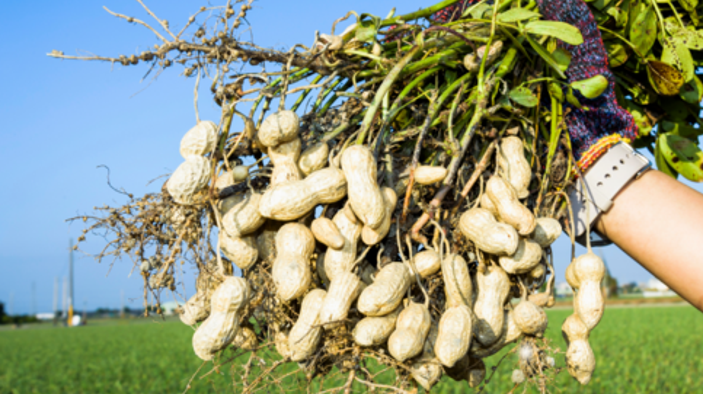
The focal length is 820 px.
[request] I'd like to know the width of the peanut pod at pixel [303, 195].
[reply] 1.4 centimetres
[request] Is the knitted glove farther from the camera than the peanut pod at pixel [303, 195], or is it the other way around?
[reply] the knitted glove
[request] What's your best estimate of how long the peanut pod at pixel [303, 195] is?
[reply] 3.9 centimetres
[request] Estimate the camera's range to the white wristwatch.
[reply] 40.8 centimetres
